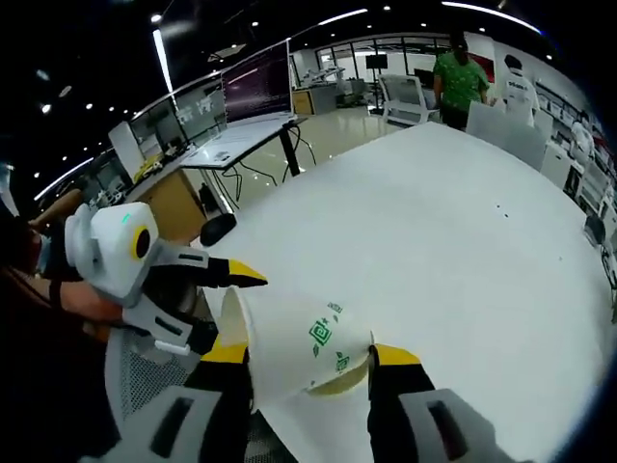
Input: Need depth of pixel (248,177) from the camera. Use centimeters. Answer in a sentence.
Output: The range from the camera to pixel (248,177) is 224 centimeters.
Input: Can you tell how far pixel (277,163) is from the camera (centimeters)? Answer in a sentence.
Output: From where the picture was taken, pixel (277,163) is about 230 centimeters away.
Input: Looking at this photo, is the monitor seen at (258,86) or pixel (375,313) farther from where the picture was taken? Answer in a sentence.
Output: Out of the monitor seen at (258,86) and pixel (375,313), the one further from the camera is the monitor seen at (258,86).
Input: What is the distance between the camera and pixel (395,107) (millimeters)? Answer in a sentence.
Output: The depth of pixel (395,107) is 1340 millimeters.
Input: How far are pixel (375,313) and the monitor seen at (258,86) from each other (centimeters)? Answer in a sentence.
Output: The distance from pixel (375,313) to the monitor seen at (258,86) is 62 centimeters.
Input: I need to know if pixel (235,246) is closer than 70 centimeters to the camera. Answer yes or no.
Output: Yes.
